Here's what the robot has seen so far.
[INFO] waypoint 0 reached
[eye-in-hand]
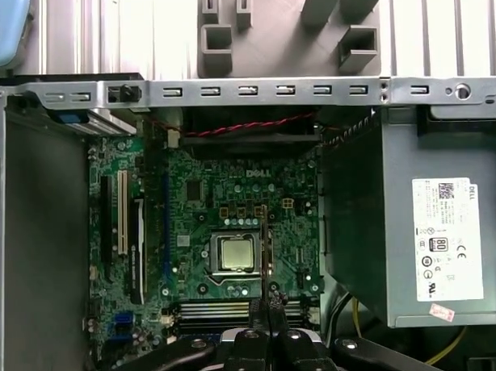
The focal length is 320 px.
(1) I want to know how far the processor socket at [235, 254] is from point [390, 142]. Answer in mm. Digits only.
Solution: 195
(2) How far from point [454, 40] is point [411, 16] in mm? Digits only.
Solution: 57
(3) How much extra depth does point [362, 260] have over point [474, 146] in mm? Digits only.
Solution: 38
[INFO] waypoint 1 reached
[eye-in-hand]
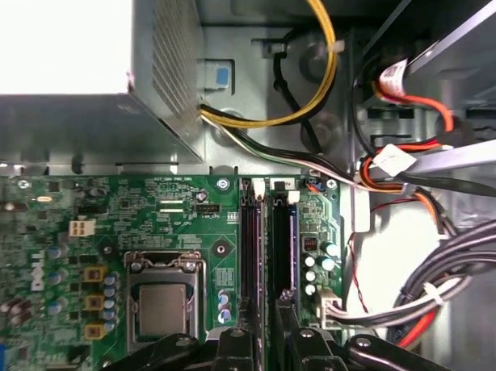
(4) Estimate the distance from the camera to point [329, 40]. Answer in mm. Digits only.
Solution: 154
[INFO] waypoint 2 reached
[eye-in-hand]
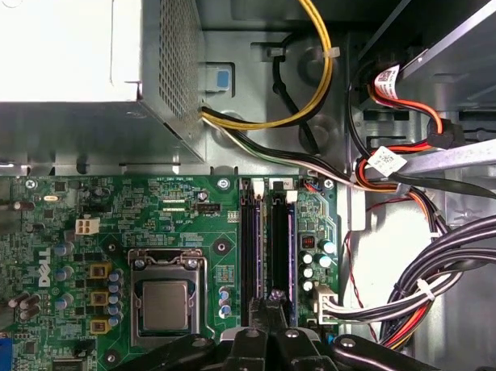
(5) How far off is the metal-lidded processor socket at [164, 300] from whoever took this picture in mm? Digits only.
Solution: 211
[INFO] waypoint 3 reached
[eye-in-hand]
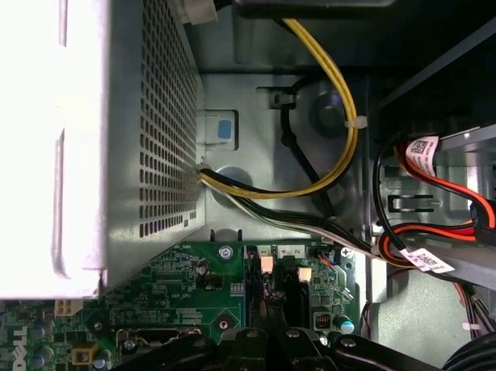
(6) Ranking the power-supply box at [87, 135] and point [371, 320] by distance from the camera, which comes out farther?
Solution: point [371, 320]
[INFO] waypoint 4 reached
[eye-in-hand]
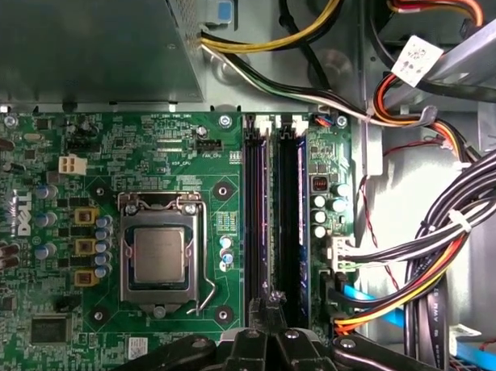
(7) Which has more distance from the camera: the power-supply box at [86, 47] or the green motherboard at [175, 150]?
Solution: green motherboard
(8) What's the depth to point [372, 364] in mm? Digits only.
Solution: 89
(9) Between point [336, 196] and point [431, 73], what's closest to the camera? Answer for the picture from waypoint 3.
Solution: point [431, 73]
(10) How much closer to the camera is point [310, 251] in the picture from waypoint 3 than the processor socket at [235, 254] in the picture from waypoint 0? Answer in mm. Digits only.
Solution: 140
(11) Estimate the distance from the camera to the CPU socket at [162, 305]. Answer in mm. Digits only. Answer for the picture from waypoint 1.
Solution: 205
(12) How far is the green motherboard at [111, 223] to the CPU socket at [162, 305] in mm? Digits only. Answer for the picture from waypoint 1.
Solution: 64
